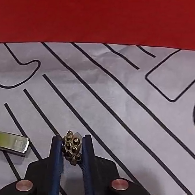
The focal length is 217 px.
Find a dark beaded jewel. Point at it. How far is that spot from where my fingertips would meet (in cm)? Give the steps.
Where the fingertips would meet: pixel (74, 150), depth ≈ 12.9 cm
Dark beaded jewel: pixel (71, 147), depth ≈ 12.7 cm
Ahead = object depth - fingertip depth = 12.7 - 12.9 = -0.2 cm
Right of the fingertips ≈ -0.2 cm
Down from the fingertips ≈ -0.3 cm
Total distance = √(ahead² + right² + down²) = √((-0.2)² + (-0.2)² + (-0.3)²) = 0.4 cm
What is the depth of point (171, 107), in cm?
13.3
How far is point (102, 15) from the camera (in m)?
0.150
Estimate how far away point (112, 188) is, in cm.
7.1
